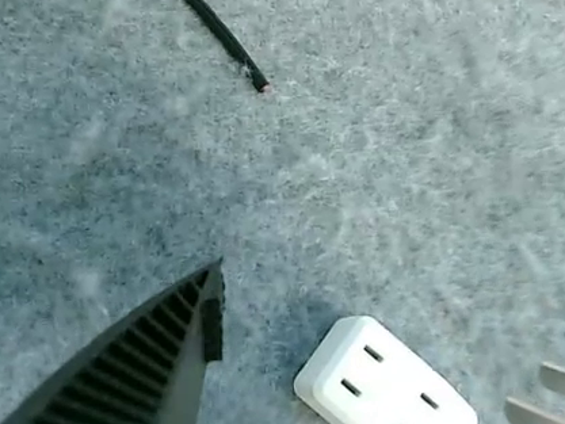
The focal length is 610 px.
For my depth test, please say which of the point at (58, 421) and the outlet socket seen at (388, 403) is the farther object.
Farther: the outlet socket seen at (388, 403)

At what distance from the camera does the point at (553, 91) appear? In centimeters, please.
16.6 centimeters or so.

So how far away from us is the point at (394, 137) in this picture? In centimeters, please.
The depth is 16.3 centimeters.

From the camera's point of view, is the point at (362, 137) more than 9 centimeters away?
Yes

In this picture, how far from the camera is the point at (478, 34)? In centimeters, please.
I'd estimate 17.1 centimeters.

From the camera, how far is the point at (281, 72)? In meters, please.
0.170 meters.

